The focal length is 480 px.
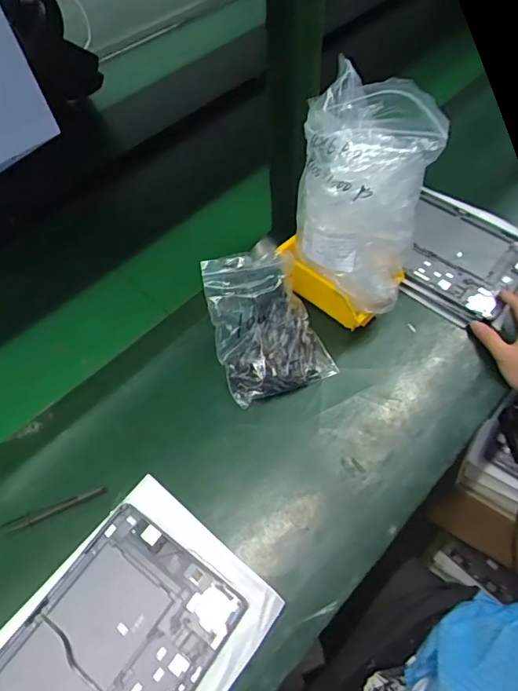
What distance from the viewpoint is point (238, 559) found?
1.609ft

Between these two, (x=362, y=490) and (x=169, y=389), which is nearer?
(x=362, y=490)

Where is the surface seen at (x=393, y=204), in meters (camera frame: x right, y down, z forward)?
(0.144, -0.151, 0.512)

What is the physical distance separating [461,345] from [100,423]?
459 mm

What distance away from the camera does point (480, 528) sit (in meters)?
0.83

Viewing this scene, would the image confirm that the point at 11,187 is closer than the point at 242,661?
No

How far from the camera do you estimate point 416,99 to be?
0.50 m

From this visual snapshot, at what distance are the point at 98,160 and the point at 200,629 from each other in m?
0.90

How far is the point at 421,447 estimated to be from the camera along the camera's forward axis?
0.55 meters

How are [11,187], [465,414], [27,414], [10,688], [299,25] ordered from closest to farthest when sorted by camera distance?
[10,688] < [299,25] < [465,414] < [27,414] < [11,187]

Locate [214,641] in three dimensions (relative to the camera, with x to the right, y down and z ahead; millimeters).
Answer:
(-42, 281, 455)

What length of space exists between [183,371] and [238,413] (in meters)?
0.09

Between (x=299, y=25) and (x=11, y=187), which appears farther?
(x=11, y=187)

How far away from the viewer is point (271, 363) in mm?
581

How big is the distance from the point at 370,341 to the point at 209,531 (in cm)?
30.7

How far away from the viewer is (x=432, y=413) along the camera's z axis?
1.858 ft

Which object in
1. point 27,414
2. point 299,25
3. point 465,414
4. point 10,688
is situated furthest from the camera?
point 27,414

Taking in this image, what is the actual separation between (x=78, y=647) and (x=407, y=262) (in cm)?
57.2

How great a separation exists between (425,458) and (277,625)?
0.773 feet

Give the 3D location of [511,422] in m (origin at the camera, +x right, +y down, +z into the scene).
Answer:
(0.304, 0.093, 0.577)

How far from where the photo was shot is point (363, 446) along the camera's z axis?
0.55m

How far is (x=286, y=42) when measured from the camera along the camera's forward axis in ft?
1.65

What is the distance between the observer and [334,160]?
0.49 m
